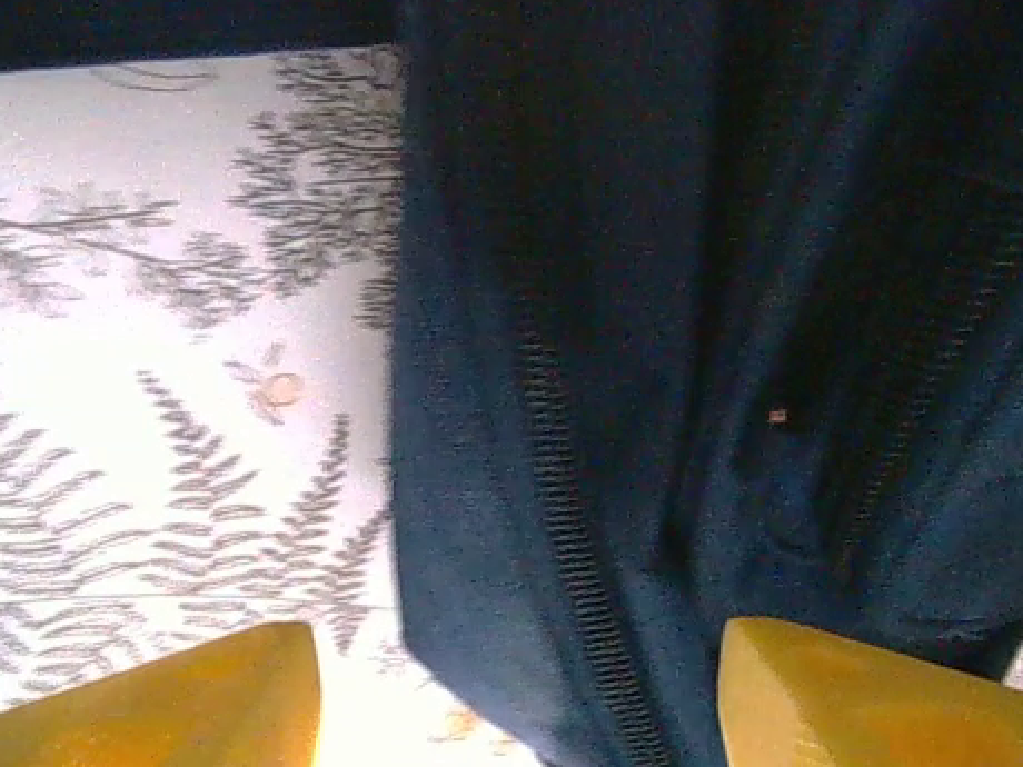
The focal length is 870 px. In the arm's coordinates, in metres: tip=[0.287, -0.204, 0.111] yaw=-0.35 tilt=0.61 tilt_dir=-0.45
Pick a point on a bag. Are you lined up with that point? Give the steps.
Bag: at (806, 112)
Going straight down, the gripper lands at: (227, 323)
Error right in the image ≈ 0.051 m
Error up in the image ≈ 0.048 m
Image right, in the arm's axes = (cos(yaw), sin(yaw)) = (cos(-0.35), sin(-0.35)) = (0.939, -0.343)
Image up, in the arm's axes = (-sin(yaw), cos(yaw)) = (0.343, 0.939)
Move = error right * image right + error up * image up = 0.051 * (0.939, -0.343) + 0.048 * (0.343, 0.939) = (0.064, 0.028) m
Goal = tip + move = (0.287, -0.204) + (0.064, 0.028) = (0.351, -0.176) m
Length of the move = sqrt(0.064^2 + 0.028^2) = 0.070 m
Lined up (within 0.02 m)? 0.070 >= 0.02, so no
